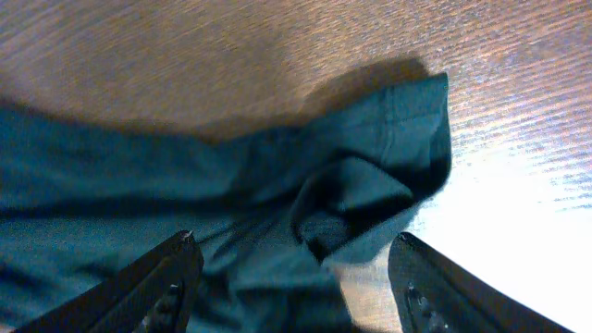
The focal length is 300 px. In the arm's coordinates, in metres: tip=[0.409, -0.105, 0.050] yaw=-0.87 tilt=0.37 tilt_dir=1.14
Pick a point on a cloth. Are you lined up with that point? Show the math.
Cloth: pixel (294, 199)
Where the gripper would land: (311, 226)
Offset right in the picture ≈ -0.009 m
Offset up in the picture ≈ 0.013 m
Picture right, in the arm's axes = (cos(yaw), sin(yaw)) = (cos(-0.87), sin(-0.87)) = (0.645, -0.764)
Picture up, in the arm's axes = (-sin(yaw), cos(yaw)) = (0.764, 0.645)
Move = offset right × picture right + offset up × picture up = -0.009 × (0.645, -0.764) + 0.013 × (0.764, 0.645) = (0.004, 0.015) m
Target = tip + move = (0.409, -0.105) + (0.004, 0.015) = (0.413, -0.090) m
Distance to move = √(0.004² + 0.015²) = 0.016 m
Lined up (within 0.02 m)? 0.016 < 0.02, so yes
